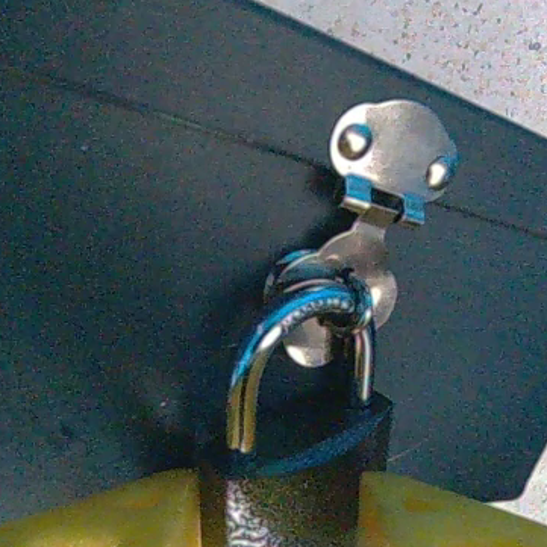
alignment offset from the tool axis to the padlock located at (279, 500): 0.0 cm to the right, 1.3 cm up
